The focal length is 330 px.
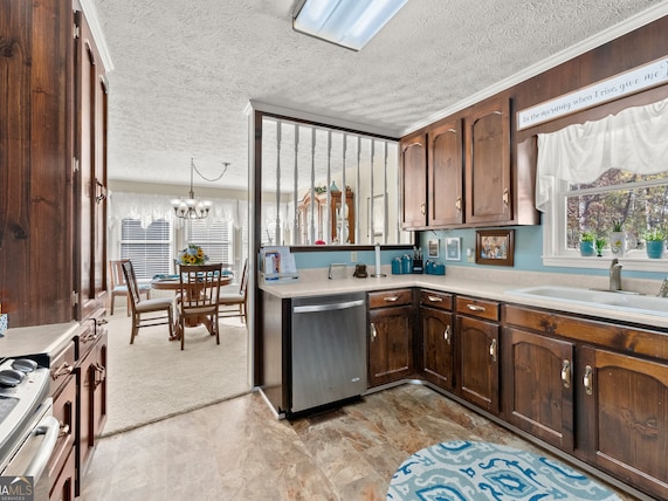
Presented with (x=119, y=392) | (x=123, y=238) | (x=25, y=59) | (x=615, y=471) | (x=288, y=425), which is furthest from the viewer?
(x=123, y=238)

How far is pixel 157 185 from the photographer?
21.1ft

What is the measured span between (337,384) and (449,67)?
2446 millimetres

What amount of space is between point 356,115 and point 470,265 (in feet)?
5.91

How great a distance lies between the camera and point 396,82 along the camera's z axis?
2534 mm

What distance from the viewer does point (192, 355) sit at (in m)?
3.66

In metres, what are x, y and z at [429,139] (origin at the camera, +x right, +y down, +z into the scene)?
(0.92, -1.06, 3.13)

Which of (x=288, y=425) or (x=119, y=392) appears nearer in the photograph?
(x=288, y=425)

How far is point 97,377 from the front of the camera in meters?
1.77

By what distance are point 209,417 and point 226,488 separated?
782 mm

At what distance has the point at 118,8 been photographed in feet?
5.65

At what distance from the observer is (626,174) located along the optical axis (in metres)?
2.14

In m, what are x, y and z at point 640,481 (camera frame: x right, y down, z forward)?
(1.44, 1.09, 1.53)

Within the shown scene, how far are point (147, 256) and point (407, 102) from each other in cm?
579

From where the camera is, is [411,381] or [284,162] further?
[284,162]

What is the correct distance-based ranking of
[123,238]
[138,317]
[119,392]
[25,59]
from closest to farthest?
[25,59] → [119,392] → [138,317] → [123,238]

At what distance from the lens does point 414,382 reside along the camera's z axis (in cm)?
292

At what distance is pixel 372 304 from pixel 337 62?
5.92 ft

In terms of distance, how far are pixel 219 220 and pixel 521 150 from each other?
591 centimetres

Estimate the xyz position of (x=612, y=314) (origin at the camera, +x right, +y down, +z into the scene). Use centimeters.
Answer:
(137, 31, 160)

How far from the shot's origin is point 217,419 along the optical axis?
2.36 m

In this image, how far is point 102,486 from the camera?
1699 mm

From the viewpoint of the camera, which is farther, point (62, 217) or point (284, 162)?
point (284, 162)
